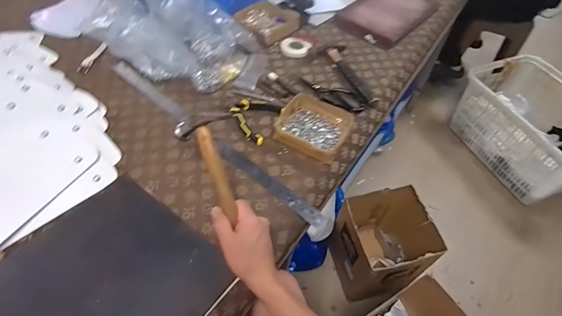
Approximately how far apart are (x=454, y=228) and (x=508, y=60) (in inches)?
33.45

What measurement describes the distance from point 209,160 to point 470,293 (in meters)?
1.201

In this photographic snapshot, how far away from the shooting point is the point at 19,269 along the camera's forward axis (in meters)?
0.496

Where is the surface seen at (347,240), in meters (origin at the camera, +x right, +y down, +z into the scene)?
(0.218, 0.273, 1.087)

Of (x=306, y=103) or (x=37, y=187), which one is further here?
(x=306, y=103)

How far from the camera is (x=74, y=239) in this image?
52.8 centimetres

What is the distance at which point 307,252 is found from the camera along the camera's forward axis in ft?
3.499

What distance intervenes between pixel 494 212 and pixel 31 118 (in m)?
1.643

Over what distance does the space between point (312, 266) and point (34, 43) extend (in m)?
1.041

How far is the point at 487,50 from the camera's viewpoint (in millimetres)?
1912

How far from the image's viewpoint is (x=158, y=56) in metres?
0.790

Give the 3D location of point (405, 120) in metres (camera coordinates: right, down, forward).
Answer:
(0.673, -0.202, 1.783)

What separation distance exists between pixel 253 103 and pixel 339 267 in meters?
0.725

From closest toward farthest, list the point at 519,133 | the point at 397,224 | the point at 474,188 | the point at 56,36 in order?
the point at 56,36 → the point at 397,224 → the point at 519,133 → the point at 474,188

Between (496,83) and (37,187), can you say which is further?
(496,83)

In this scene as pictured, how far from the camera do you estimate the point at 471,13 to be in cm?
165.1

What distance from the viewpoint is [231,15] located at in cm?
91.4

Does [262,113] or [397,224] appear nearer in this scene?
[262,113]

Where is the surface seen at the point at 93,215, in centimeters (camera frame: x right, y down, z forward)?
(-31.4, 9.7, 55.2)

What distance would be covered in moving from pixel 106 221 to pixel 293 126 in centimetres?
39.1

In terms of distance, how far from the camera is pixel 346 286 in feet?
3.749

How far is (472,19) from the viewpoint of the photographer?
165.8cm

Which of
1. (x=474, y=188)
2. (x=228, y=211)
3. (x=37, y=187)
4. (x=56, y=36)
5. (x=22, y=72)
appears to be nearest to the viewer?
(x=228, y=211)
